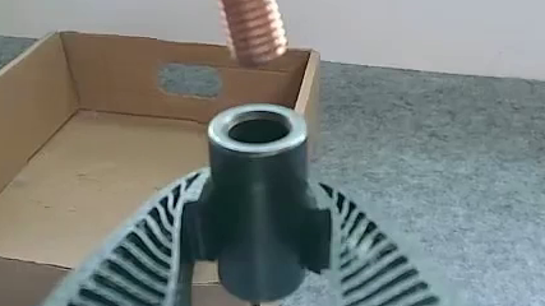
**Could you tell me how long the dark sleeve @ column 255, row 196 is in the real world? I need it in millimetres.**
41 mm.

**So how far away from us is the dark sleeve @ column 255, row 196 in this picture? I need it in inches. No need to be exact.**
4 in.

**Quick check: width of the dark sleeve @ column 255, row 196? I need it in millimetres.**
24 mm.

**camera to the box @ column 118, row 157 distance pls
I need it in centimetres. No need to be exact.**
37 cm.

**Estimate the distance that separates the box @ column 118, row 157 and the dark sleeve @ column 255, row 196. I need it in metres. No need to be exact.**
0.29 m.

